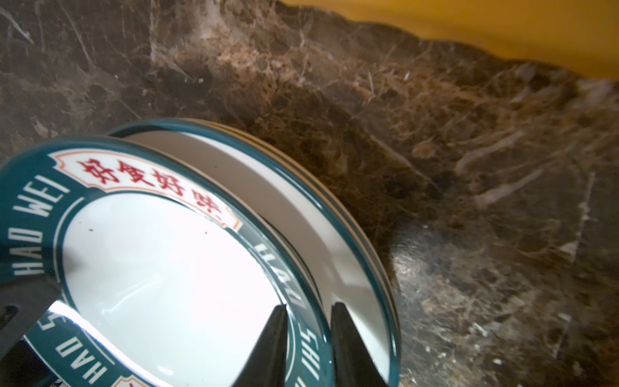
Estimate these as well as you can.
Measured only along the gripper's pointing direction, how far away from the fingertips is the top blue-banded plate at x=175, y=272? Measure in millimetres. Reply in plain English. Along the tool axis, the top blue-banded plate at x=175, y=272 sits beyond the tool tip by 31 millimetres.
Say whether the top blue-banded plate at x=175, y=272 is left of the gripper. Yep
